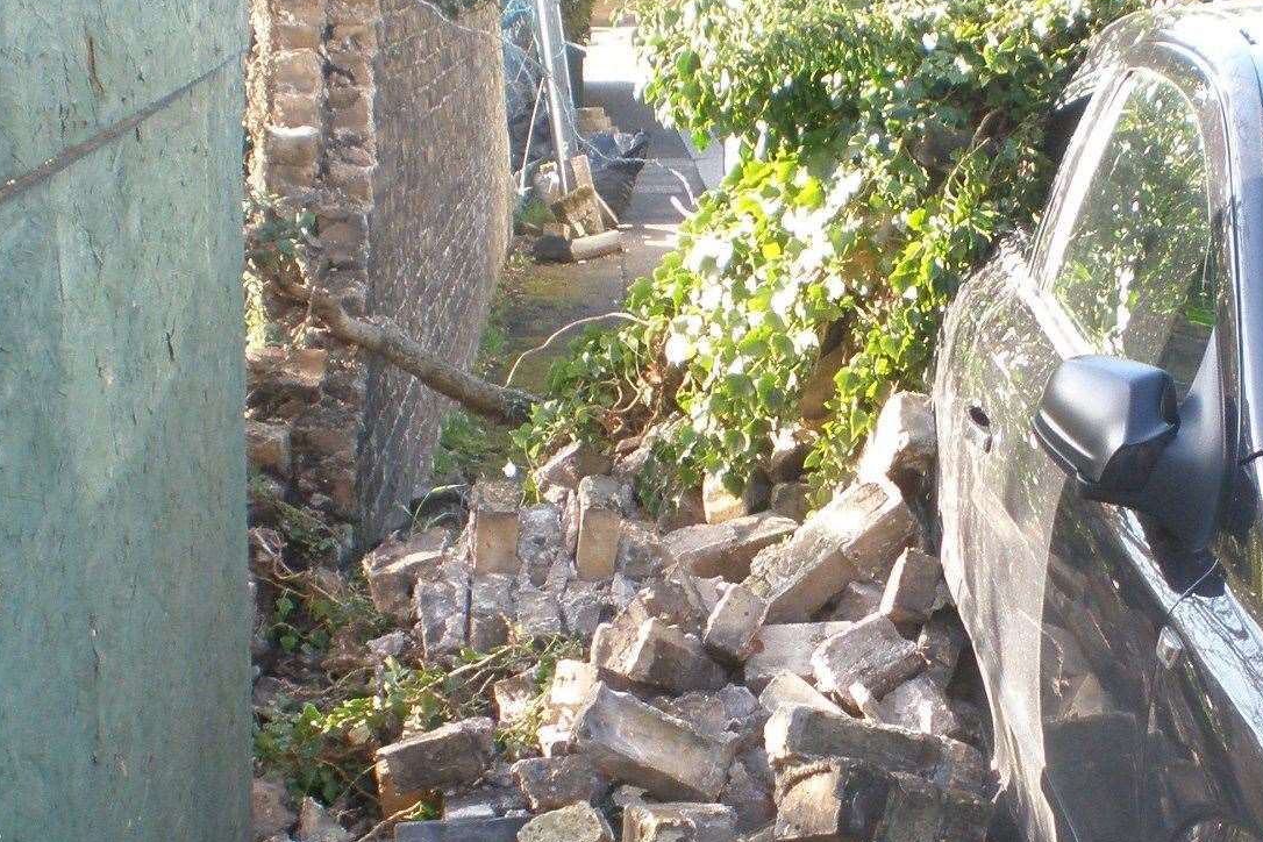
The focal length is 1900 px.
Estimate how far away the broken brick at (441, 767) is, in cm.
459.8
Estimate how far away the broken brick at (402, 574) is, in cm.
592.2
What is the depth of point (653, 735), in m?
4.387
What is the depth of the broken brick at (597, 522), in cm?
582.0
